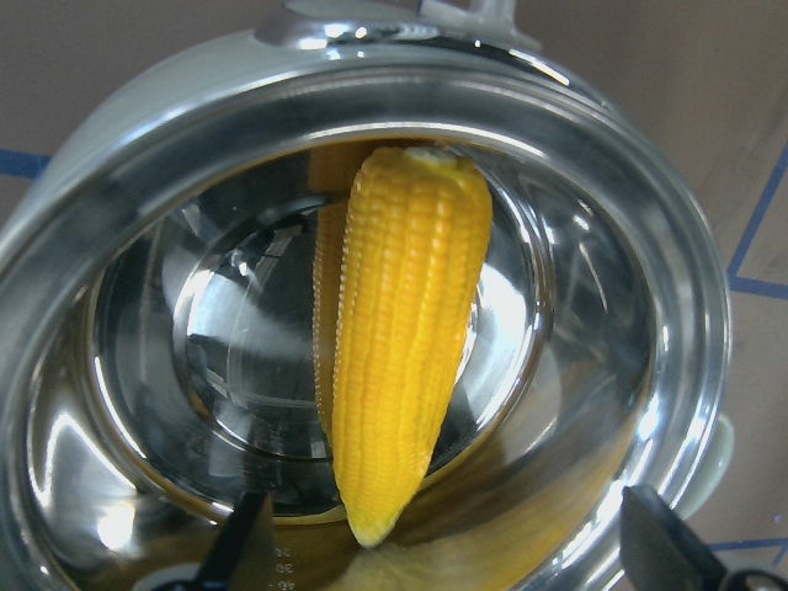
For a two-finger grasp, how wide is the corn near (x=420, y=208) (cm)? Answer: 4.6 cm
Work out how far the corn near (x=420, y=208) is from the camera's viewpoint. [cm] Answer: 17.5 cm
